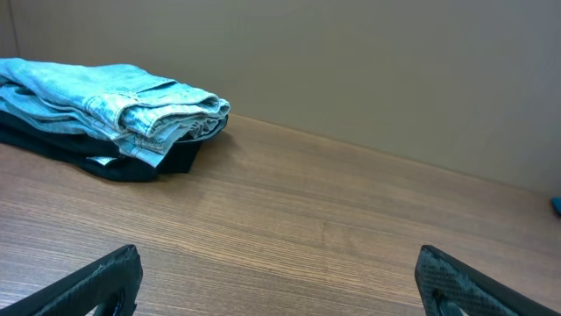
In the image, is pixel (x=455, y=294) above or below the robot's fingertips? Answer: below
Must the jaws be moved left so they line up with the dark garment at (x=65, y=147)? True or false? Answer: true
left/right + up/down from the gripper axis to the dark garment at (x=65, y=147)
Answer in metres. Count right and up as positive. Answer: -0.266, -0.069
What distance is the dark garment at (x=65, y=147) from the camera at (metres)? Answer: 0.347
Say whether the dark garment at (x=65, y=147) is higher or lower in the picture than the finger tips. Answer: higher
